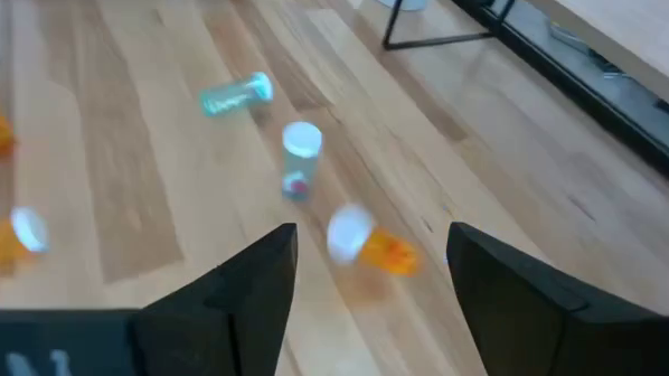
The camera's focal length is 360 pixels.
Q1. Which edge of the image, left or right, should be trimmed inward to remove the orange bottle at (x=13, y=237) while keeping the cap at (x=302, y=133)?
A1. Left.

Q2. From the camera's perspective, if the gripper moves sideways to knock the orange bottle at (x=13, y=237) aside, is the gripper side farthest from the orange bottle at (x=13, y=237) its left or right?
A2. Right.

